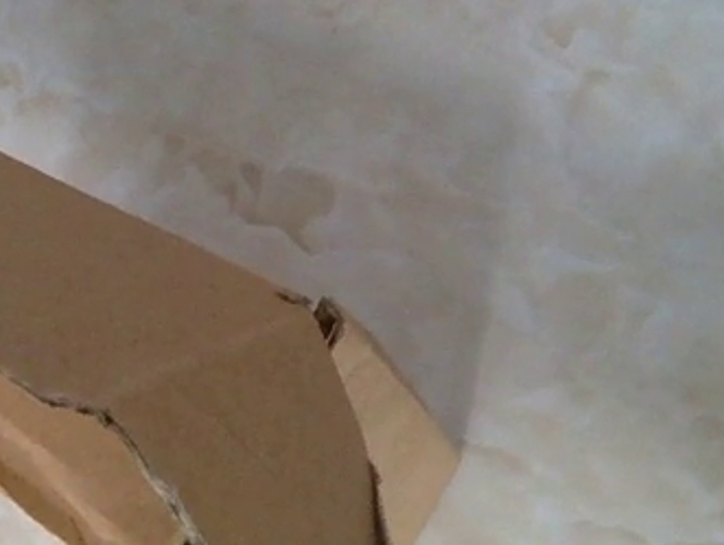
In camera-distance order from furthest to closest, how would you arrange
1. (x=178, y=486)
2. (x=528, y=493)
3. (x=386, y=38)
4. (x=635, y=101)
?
(x=386, y=38)
(x=635, y=101)
(x=528, y=493)
(x=178, y=486)

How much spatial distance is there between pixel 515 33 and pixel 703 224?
9.1 centimetres

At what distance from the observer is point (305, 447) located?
4.55 inches

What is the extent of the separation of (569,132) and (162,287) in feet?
0.667

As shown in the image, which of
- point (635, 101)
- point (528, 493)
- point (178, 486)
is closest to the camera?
point (178, 486)

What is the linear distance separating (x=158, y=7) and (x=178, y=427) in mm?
292

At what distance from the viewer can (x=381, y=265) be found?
0.291 m

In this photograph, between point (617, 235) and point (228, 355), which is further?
point (617, 235)

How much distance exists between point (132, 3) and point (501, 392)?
8.69 inches

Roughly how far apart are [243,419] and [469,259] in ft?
0.615

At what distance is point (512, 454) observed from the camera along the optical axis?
26.2 centimetres

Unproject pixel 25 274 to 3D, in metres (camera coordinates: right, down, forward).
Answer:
(-0.045, 0.000, 0.110)

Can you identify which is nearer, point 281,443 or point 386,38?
point 281,443

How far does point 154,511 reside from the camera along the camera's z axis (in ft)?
0.406

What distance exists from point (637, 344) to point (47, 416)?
187 millimetres

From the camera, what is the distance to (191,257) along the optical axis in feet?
0.426

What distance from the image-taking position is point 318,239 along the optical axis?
29.9 centimetres

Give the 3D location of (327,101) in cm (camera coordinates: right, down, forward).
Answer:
(-1.3, -6.2, 31.6)

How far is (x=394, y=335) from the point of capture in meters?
0.282

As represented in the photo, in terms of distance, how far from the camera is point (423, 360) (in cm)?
27.7

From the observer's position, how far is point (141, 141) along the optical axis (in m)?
0.329

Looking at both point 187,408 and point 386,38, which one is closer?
point 187,408

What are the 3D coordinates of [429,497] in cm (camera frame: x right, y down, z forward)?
(1.9, 6.6, 25.5)
